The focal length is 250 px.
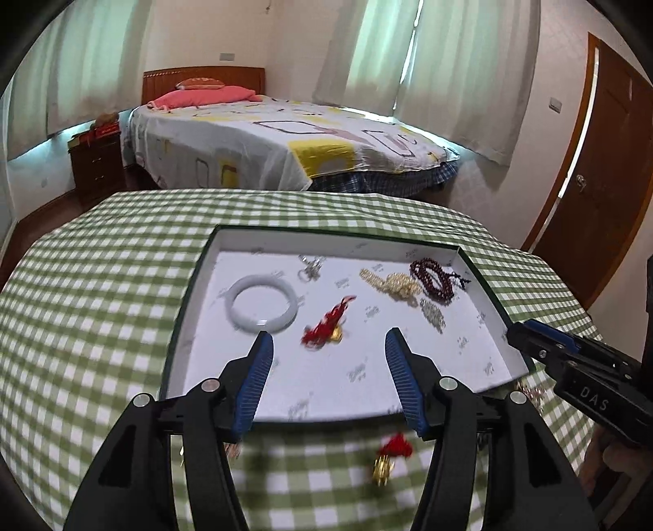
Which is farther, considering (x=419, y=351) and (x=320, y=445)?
(x=419, y=351)

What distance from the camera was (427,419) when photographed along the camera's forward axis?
62mm

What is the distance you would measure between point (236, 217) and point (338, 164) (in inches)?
14.02

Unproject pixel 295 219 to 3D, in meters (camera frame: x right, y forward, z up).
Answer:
(-0.052, 0.368, 0.081)

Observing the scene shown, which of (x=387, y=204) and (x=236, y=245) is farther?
(x=387, y=204)

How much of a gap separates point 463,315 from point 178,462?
0.326 metres

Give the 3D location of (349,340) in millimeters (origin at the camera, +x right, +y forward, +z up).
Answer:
(18, 224, -61)

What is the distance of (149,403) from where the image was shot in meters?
0.058

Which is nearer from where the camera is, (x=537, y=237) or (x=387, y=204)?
(x=387, y=204)

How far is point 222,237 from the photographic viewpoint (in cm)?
27.6

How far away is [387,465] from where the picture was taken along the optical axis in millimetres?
138

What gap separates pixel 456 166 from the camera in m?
1.450

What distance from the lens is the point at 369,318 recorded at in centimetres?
24.8

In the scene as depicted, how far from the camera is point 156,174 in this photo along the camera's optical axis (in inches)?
41.52

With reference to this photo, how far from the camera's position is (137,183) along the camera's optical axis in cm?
145.2

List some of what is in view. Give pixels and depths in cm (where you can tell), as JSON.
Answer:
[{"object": "bed", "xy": [286, 139], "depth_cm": 51.9}, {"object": "green checked tablecloth", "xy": [102, 286]}]

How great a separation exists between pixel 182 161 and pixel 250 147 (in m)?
0.480

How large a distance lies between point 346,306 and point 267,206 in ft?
0.793
